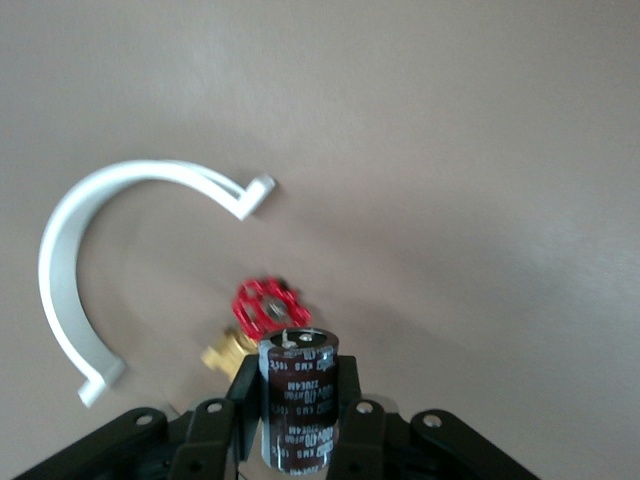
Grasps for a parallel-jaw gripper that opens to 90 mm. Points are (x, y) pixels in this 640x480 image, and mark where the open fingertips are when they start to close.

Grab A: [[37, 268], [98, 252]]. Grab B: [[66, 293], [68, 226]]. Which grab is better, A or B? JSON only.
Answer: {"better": "A", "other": "too_narrow"}

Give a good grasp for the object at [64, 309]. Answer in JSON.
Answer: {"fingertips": [[66, 194], [102, 225]]}

